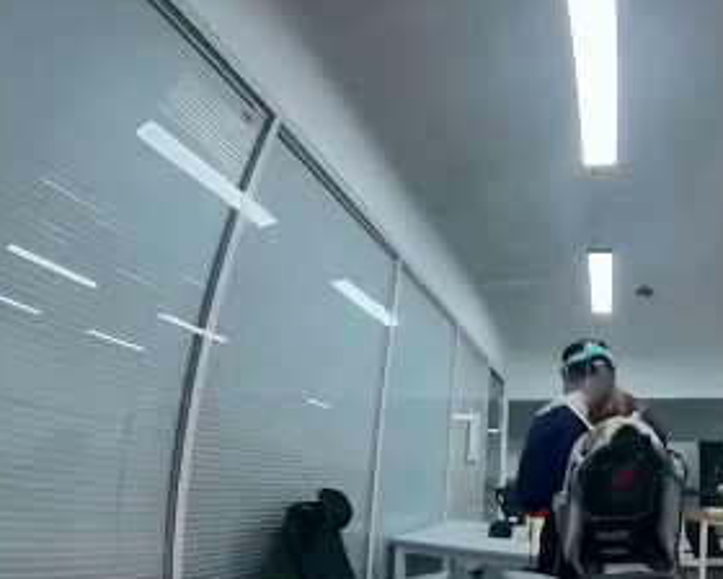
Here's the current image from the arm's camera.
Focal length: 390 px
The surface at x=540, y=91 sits 240.6 centimetres from the camera.
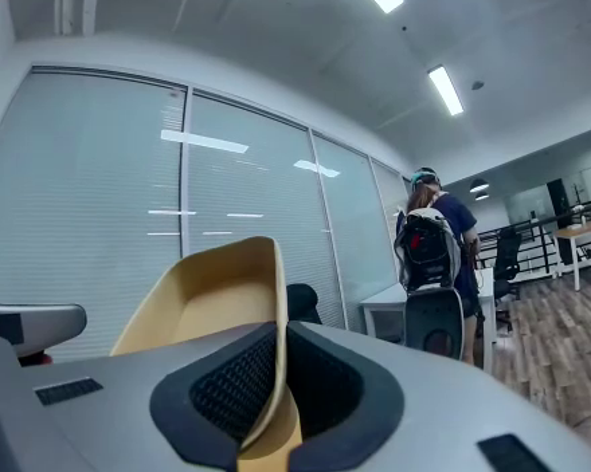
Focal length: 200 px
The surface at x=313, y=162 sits 166.2 centimetres from the camera.
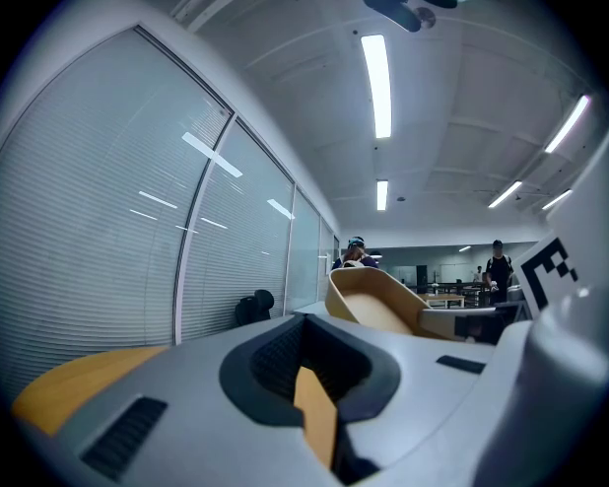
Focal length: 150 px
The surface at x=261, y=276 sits 123.7 centimetres from the camera.
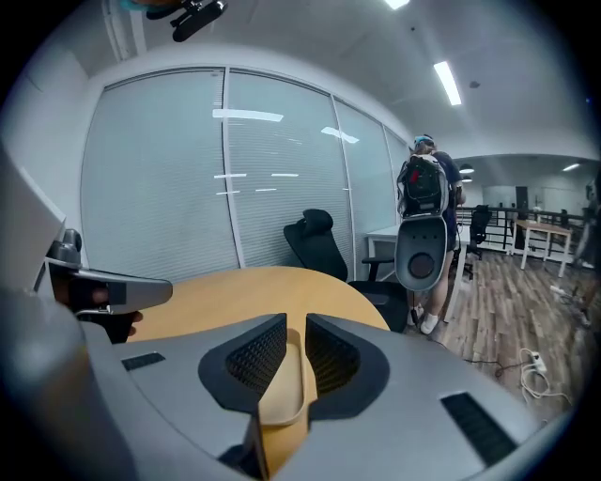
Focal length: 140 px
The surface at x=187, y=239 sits 72.6 centimetres from the camera.
